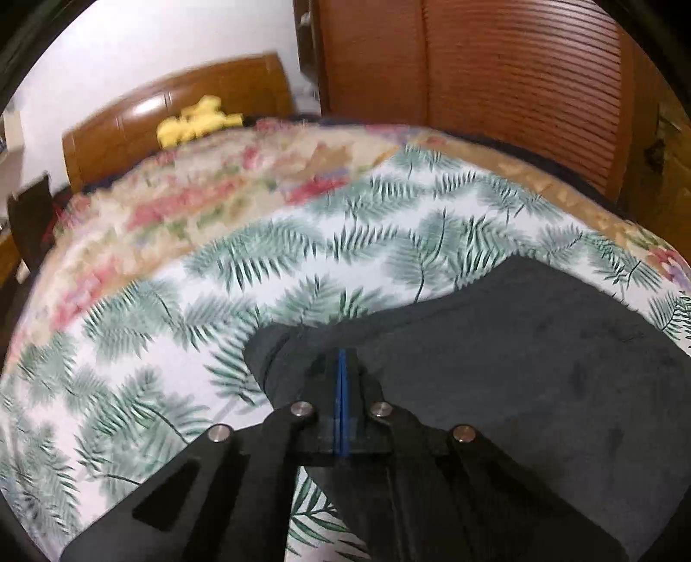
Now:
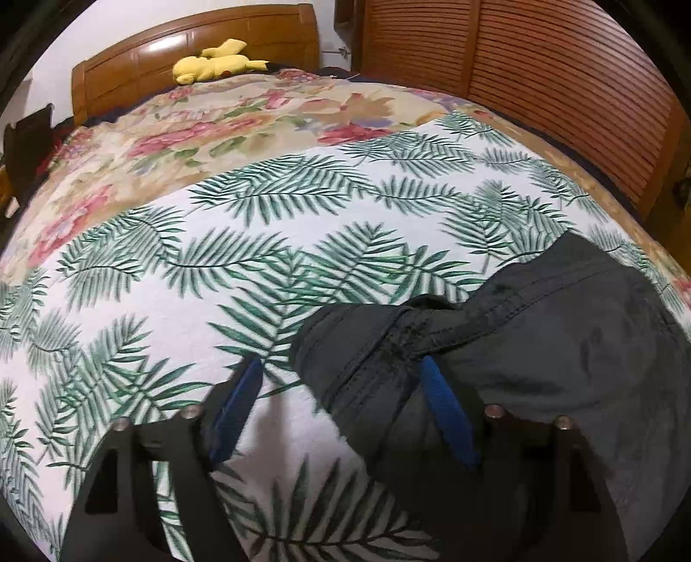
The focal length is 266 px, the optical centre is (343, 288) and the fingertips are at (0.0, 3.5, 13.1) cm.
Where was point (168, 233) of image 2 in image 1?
[169, 300]
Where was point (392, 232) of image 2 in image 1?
[336, 280]
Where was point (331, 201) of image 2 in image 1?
[290, 260]
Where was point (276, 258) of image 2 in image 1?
[247, 313]
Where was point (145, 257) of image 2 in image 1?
[154, 321]
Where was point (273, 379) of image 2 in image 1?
[247, 400]
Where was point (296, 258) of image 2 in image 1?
[261, 311]
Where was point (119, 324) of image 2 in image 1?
[140, 371]
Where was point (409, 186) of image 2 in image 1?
[357, 233]
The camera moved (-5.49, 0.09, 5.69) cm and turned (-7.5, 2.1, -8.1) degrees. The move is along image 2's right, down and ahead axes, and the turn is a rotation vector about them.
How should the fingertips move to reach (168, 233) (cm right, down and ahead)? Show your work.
Same point in image 1: (169, 300)
Lens distortion: too large to triangulate
Depth ≈ 21.6 cm
Right of the camera ≈ -17.2 cm
Down from the camera ≈ -5.3 cm
Offset = (right, down, depth) - fingertips = (-17.2, -5.3, 21.6) - (0.0, 3.5, 13.1) = (-17.2, -8.8, 8.5) cm
Would the fingertips close on that exact spot? no
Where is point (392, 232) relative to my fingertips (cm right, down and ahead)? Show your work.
Same point in image 1: (336, 280)
Lens distortion: small
With the camera's turn undone = (336, 280) rotated by (7.5, -2.1, 8.1) degrees = (330, 243)
Parallax in x = 330 - 392 = -62 px
Pixels from centre = 330 - 343 = -13 px
Depth = (focal length × move right - pixels from centre × move ahead) / parallax = (266 × (-5.49) - (-13) × 5.69) / (-62) = (-1460.34 - (-73.97)) / (-62) = -1386.37 / (-62) = 22.4 cm
Right of the camera ≈ 4.3 cm
Down from the camera ≈ -4.8 cm
Offset = (right, down, depth) - fingertips = (4.3, -4.8, 22.4) - (0.0, 3.5, 13.1) = (4.3, -8.3, 9.3) cm
Would the fingertips close on that exact spot? no
